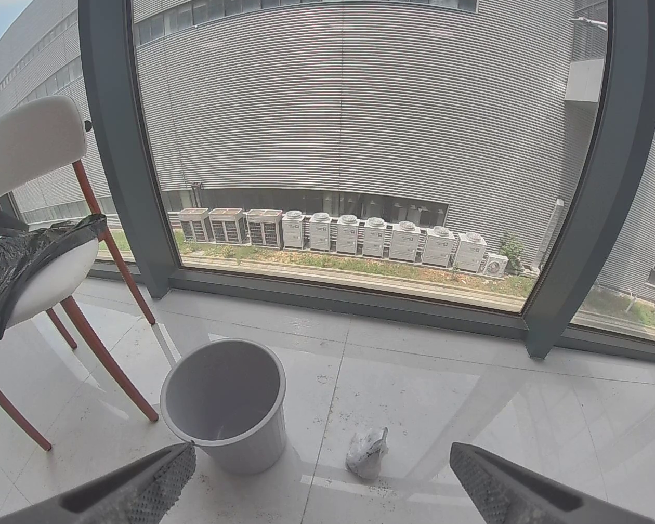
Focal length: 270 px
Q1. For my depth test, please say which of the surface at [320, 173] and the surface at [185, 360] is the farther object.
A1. Looking at the surface at [320, 173] and the surface at [185, 360], the one further back is the surface at [320, 173].

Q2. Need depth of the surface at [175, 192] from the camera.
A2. The surface at [175, 192] has a depth from the camera of 94.9 centimetres.

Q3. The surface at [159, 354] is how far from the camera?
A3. Along the camera's viewing axis, the surface at [159, 354] is 75.7 centimetres out.

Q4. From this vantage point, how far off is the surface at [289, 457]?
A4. The distance between the camera and the surface at [289, 457] comes out to 50.3 centimetres.

